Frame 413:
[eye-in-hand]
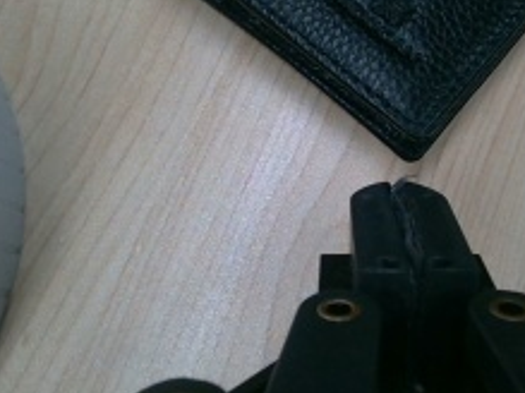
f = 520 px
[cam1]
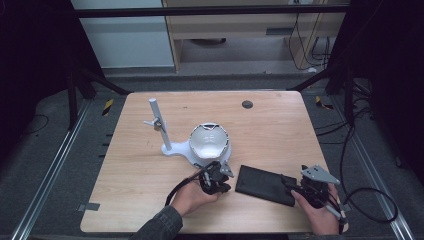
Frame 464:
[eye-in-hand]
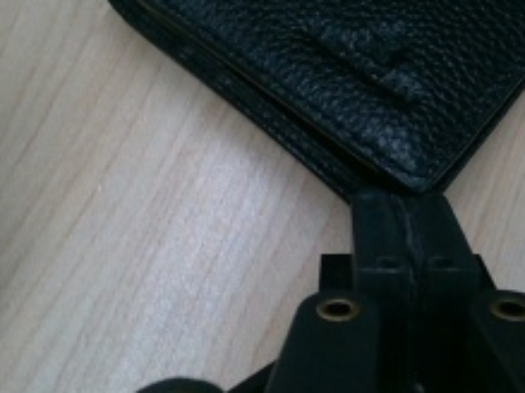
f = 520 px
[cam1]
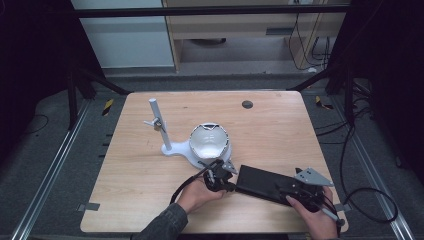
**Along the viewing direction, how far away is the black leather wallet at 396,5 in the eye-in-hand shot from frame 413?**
About 12.3 cm.

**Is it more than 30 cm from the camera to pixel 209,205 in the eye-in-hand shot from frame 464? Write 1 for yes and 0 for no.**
0

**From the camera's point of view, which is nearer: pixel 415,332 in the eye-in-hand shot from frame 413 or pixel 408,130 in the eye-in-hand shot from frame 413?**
Should be pixel 415,332 in the eye-in-hand shot from frame 413.

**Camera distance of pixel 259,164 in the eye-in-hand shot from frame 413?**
Around 13.4 cm.

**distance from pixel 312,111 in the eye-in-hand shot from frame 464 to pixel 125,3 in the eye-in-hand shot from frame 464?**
It's about 5.3 cm.

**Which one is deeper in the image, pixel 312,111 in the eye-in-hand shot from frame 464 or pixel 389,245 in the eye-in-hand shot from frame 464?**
Pixel 312,111 in the eye-in-hand shot from frame 464 is the farther one.

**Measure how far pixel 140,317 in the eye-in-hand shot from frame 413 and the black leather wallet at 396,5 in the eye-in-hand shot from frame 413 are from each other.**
It's about 9.6 cm.

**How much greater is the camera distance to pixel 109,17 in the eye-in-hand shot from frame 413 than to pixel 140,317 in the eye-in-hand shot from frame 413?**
Pixel 109,17 in the eye-in-hand shot from frame 413 is 2.0 cm farther back.

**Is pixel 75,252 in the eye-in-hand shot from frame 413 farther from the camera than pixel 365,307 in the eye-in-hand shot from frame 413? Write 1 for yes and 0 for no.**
1

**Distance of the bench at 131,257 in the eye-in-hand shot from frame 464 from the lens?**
About 11.9 cm.

